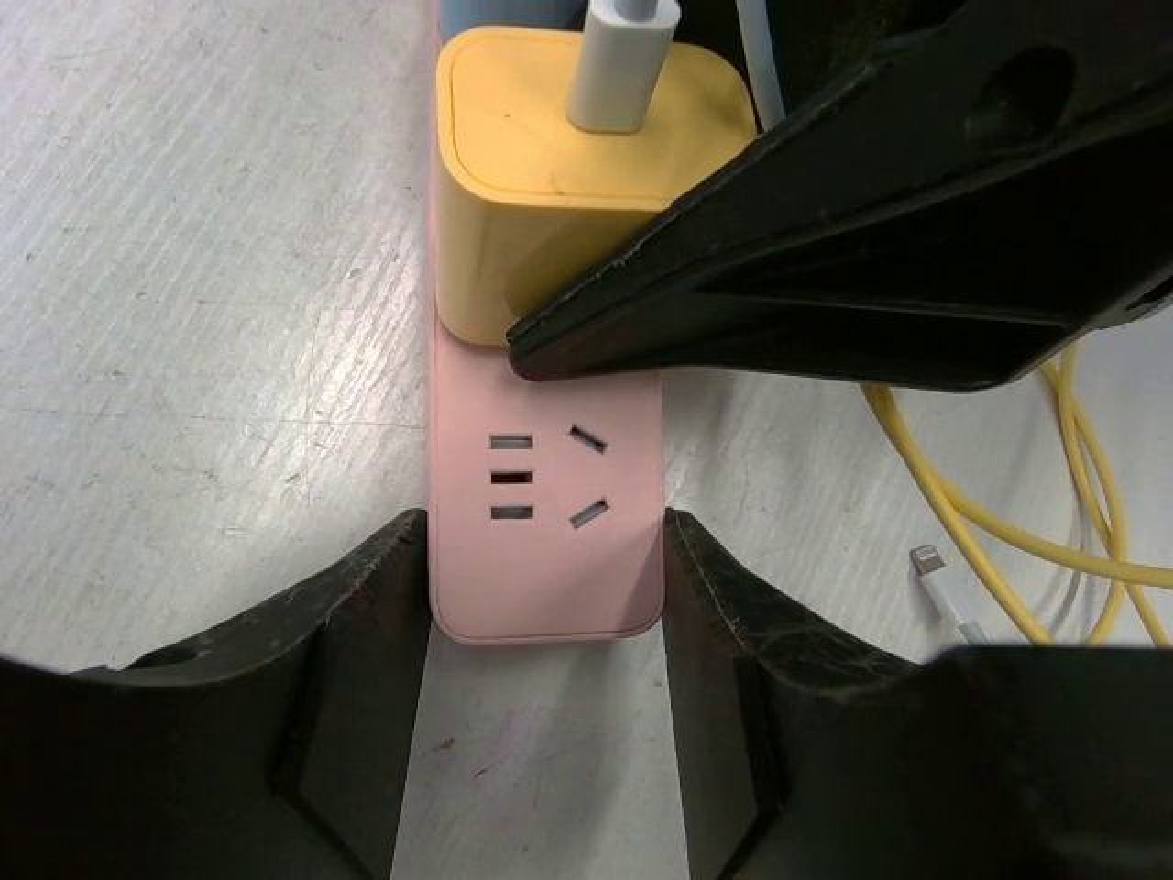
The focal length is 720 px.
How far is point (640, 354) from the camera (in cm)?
11.4
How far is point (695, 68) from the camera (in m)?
0.098
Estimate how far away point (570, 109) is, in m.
0.090
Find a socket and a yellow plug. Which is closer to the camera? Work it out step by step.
Socket: at (547, 472), depth: about 13.2 cm
Yellow plug: at (539, 197), depth: about 8.8 cm
Compare the depths: 8.8 < 13.2
Closer to the camera: yellow plug
